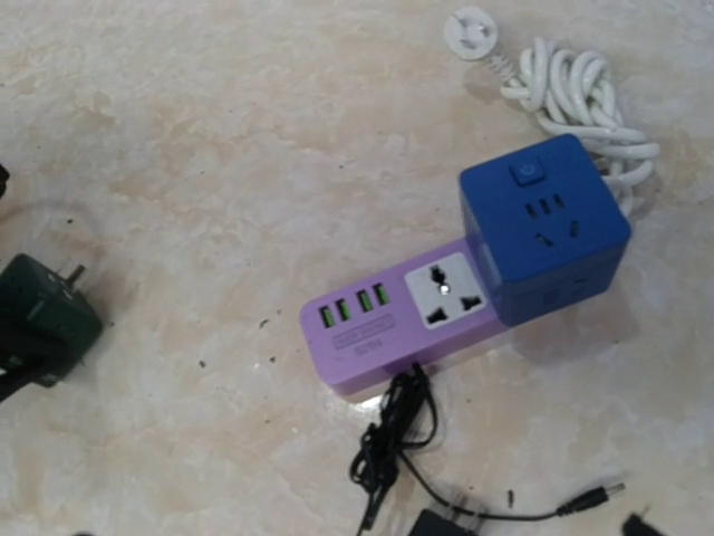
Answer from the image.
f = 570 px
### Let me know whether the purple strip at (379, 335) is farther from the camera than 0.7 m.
No.

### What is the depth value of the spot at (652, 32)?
0.365 m.

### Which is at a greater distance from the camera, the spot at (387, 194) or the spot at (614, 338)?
The spot at (387, 194).

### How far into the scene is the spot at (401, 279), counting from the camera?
0.300 m.

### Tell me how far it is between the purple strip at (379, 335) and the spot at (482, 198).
0.091 m.

